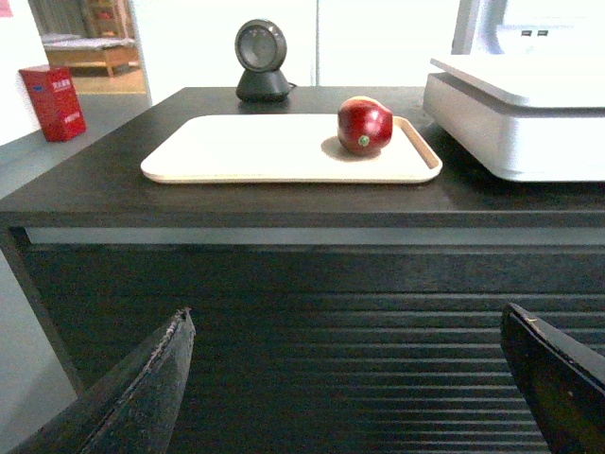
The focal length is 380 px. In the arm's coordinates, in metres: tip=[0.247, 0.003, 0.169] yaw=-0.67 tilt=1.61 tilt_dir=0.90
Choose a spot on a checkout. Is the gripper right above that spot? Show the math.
Checkout: pixel (284, 311)
Spot straight below the gripper: below the image
Error right in the image ≈ -0.034 m
Error up in the image ≈ 0.209 m
Image right, in the arm's axes = (cos(yaw), sin(yaw)) = (cos(-0.67), sin(-0.67)) = (0.784, -0.621)
Image up, in the arm's axes = (-sin(yaw), cos(yaw)) = (0.621, 0.784)
Move = error right × image right + error up × image up = -0.034 × (0.784, -0.621) + 0.209 × (0.621, 0.784) = (0.103, 0.185) m
Target = tip + move = (0.247, 0.003) + (0.103, 0.185) = (0.350, 0.188) m
Distance to move = √(0.103² + 0.185²) = 0.212 m
Lined up (within 0.02 m)? 0.212 ≥ 0.02, so no
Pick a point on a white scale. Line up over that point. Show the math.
White scale: pixel (520, 114)
Spot straight below the gripper: below the image
Error right in the image ≈ 0.163 m
Error up in the image ≈ 0.242 m
Image right, in the arm's axes = (cos(yaw), sin(yaw)) = (cos(-0.67), sin(-0.67)) = (0.784, -0.621)
Image up, in the arm's axes = (-sin(yaw), cos(yaw)) = (0.621, 0.784)
Move = error right × image right + error up × image up = 0.163 × (0.784, -0.621) + 0.242 × (0.621, 0.784) = (0.278, 0.089) m
Target = tip + move = (0.247, 0.003) + (0.278, 0.089) = (0.525, 0.092) m
Distance to move = √(0.278² + 0.089²) = 0.292 m
Lined up before the move (within 0.02 m)? 0.292 ≥ 0.02, so no
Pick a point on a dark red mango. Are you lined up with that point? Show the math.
Dark red mango: pixel (365, 124)
Spot straight below the gripper: below the image
Error right in the image ≈ 0.048 m
Error up in the image ≈ 0.332 m
Image right, in the arm's axes = (cos(yaw), sin(yaw)) = (cos(-0.67), sin(-0.67)) = (0.784, -0.621)
Image up, in the arm's axes = (-sin(yaw), cos(yaw)) = (0.621, 0.784)
Move = error right × image right + error up × image up = 0.048 × (0.784, -0.621) + 0.332 × (0.621, 0.784) = (0.244, 0.230) m
Target = tip + move = (0.247, 0.003) + (0.244, 0.230) = (0.491, 0.233) m
Distance to move = √(0.244² + 0.230²) = 0.335 m
Lined up (within 0.02 m)? 0.335 ≥ 0.02, so no
